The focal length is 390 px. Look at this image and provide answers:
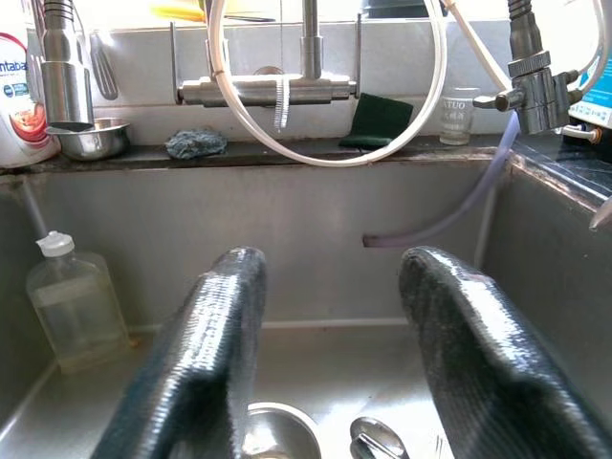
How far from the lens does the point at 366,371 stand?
438 millimetres

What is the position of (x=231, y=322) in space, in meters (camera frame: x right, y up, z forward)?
(-0.013, -0.016, 0.063)

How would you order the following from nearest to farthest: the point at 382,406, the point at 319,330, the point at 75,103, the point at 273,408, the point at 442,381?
the point at 442,381, the point at 75,103, the point at 273,408, the point at 382,406, the point at 319,330

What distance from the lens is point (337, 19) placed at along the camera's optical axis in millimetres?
408

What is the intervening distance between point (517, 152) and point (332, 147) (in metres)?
0.194

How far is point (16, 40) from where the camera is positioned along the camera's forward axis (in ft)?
1.271

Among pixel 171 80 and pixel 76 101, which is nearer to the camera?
pixel 76 101

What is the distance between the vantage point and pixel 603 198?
0.277m

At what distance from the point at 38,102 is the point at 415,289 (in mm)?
484

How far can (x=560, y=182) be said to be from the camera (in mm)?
320

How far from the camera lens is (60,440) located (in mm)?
376

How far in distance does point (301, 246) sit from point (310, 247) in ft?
0.034

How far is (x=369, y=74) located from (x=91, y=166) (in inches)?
12.81

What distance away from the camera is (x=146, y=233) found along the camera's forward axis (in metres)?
0.455

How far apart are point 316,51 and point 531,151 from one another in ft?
0.792

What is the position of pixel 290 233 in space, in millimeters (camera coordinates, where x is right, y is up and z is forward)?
(-22, -6, 453)

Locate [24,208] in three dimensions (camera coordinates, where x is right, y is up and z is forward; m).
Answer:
(-0.315, 0.022, 0.414)

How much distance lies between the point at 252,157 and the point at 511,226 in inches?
11.07

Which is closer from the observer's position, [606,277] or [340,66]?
[606,277]

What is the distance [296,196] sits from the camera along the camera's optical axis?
431 mm

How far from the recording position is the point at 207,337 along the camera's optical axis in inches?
2.32

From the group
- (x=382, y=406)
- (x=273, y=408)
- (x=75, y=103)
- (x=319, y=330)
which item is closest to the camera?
(x=75, y=103)

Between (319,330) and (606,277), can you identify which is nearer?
(606,277)
